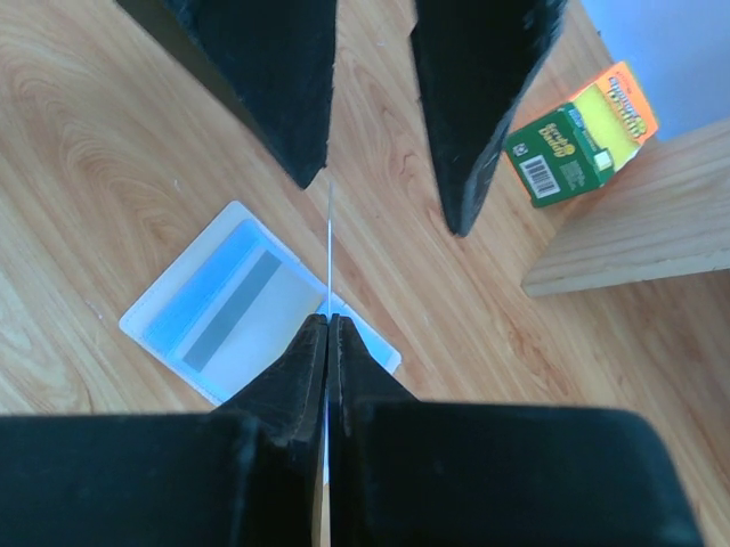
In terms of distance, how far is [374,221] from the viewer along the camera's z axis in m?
0.36

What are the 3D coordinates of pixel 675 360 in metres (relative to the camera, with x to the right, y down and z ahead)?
(0.322, 0.091, 0.533)

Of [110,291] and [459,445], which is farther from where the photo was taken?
[110,291]

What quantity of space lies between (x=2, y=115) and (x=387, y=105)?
259mm

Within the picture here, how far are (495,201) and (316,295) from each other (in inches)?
7.87

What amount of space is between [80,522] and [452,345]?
365 mm

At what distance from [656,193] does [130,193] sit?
395mm

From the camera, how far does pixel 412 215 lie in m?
0.38

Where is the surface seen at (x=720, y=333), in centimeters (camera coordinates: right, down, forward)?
(40.3, 6.8, 58.8)

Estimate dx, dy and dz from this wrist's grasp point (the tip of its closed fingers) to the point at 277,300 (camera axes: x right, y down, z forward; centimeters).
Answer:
(-3.7, 0.0, 15.6)

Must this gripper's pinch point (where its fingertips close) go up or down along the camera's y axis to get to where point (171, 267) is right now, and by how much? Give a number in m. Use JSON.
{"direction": "up", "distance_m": 0.021}

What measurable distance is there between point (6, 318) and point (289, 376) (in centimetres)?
21.8

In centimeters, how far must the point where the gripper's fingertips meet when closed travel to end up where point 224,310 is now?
15.3

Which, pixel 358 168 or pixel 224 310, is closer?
pixel 224 310

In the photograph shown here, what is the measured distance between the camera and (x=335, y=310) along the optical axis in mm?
326

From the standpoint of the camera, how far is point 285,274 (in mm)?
310

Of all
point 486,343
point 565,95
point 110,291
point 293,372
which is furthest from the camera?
point 565,95

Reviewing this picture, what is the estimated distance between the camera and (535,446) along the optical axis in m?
0.03

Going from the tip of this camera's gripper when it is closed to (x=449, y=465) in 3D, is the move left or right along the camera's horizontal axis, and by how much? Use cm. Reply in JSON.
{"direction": "right", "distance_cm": 2.4}

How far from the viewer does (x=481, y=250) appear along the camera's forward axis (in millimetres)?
415

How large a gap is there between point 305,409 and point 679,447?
56.0cm

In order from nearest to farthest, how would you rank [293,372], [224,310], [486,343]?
[293,372], [224,310], [486,343]

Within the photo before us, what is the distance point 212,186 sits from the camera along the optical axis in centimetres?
30.2

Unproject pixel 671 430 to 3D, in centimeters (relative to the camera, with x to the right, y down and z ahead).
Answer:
(30.3, 15.6, 50.9)

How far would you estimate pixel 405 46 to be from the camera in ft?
1.34

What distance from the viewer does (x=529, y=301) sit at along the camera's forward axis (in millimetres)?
435
